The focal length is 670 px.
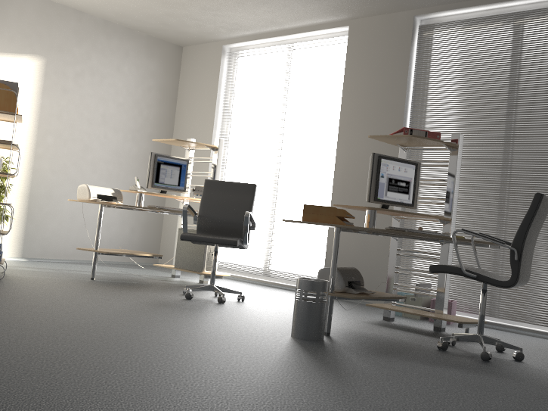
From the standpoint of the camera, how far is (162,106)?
8937 millimetres

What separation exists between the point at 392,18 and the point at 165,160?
2762mm

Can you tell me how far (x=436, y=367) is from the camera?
3.70 m

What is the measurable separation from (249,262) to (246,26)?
2811 millimetres

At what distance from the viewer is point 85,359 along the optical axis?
2.96 m

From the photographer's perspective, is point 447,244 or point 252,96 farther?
point 252,96

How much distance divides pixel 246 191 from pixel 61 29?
3414mm

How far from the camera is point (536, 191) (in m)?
5.78

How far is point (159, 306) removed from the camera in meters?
4.98

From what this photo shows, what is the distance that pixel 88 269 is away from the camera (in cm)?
739

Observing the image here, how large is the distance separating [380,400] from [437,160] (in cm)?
303

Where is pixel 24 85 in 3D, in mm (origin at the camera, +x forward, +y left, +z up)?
(7498, 2800, 1350)

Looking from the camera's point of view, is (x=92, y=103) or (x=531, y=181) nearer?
(x=531, y=181)

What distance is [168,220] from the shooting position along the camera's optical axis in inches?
354

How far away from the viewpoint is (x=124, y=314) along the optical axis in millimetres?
4391

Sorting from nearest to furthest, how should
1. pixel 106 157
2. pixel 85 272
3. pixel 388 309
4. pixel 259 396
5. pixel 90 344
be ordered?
1. pixel 259 396
2. pixel 90 344
3. pixel 388 309
4. pixel 85 272
5. pixel 106 157

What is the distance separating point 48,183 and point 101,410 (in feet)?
19.6

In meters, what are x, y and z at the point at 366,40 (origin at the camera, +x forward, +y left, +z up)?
(7.07, -0.98, 1.74)

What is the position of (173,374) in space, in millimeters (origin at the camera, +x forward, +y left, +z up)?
(2866, 429, -718)

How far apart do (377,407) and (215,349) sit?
44.0 inches

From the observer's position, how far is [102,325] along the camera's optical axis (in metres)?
3.90

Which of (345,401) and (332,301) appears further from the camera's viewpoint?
(332,301)

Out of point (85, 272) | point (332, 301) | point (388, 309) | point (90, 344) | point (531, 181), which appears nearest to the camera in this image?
point (90, 344)
